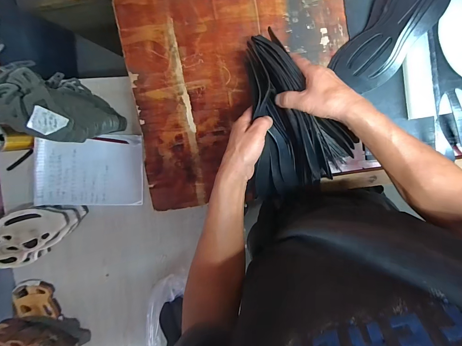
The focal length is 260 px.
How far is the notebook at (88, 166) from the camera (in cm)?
69.0
